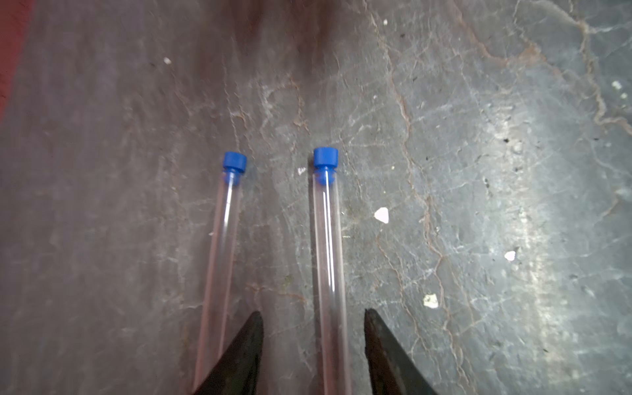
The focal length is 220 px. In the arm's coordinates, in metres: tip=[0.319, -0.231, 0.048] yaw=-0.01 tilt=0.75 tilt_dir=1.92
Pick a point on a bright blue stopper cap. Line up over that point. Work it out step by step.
Bright blue stopper cap: at (326, 154)
Spot straight below the gripper: (335, 302)
Error right in the picture ≈ 0.000 m
Error up in the picture ≈ 0.080 m
Picture right, in the arm's axes = (cos(yaw), sin(yaw)) = (cos(-0.01), sin(-0.01)) = (1.000, -0.010)
Picture up, in the arm's axes = (-sin(yaw), cos(yaw)) = (0.010, 1.000)
Move = error right * picture right + error up * picture up = 0.000 * (1.000, -0.010) + 0.080 * (0.010, 1.000) = (0.001, 0.080) m
New position = tip + move = (0.319, -0.231) + (0.001, 0.080) = (0.320, -0.151) m
Distance to move = sqrt(0.001^2 + 0.080^2) = 0.080 m
Lined up before the move (within 0.02 m)? 0.080 >= 0.02, so no
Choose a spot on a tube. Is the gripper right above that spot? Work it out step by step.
Tube: at (334, 342)
Spot straight below the gripper: (335, 302)
Error right in the picture ≈ -0.001 m
Error up in the picture ≈ -0.020 m
Picture right, in the arm's axes = (cos(yaw), sin(yaw)) = (cos(-0.01), sin(-0.01)) = (1.000, -0.010)
Picture up, in the arm's axes = (-sin(yaw), cos(yaw)) = (0.010, 1.000)
Move = error right * picture right + error up * picture up = -0.001 * (1.000, -0.010) + (-0.020) * (0.010, 1.000) = (-0.001, -0.020) m
New position = tip + move = (0.319, -0.231) + (-0.001, -0.020) = (0.318, -0.251) m
Distance to move = sqrt((-0.001)^2 + (-0.020)^2) = 0.02002 m
Lined up (within 0.02 m)? 0.02002 >= 0.02, so no
